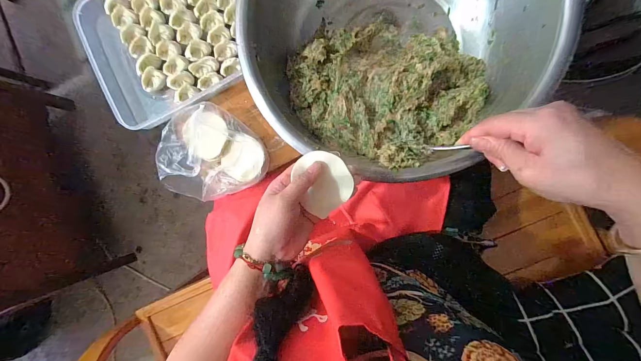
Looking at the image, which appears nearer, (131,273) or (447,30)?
(447,30)

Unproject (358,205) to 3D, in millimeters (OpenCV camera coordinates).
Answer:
(70, 47, 518)

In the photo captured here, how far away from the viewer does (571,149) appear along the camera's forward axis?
19.9cm

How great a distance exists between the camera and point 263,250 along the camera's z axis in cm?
30.1

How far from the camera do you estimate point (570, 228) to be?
536mm

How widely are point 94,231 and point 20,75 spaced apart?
0.661m

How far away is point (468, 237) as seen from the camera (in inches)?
17.63

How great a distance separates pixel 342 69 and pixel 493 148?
22.7cm

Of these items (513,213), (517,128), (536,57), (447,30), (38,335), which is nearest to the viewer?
(517,128)

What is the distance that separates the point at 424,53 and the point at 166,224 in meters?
1.133

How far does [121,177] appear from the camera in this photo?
112.3 centimetres

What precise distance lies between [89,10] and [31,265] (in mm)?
903

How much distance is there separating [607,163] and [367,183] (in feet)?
1.055

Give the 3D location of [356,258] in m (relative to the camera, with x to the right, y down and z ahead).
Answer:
(0.041, 0.090, 0.320)

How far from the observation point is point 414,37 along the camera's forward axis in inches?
17.37

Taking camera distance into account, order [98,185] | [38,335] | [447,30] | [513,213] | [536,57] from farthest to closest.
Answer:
1. [38,335]
2. [98,185]
3. [513,213]
4. [447,30]
5. [536,57]

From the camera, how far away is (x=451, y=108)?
0.379 m

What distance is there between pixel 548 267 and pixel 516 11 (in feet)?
1.579

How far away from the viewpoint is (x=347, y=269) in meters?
0.285

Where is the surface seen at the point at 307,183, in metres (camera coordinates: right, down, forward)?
(-0.014, 0.004, 0.309)

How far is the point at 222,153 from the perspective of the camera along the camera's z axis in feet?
1.553

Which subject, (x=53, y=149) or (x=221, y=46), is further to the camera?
(x=53, y=149)

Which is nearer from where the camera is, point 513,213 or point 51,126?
point 513,213
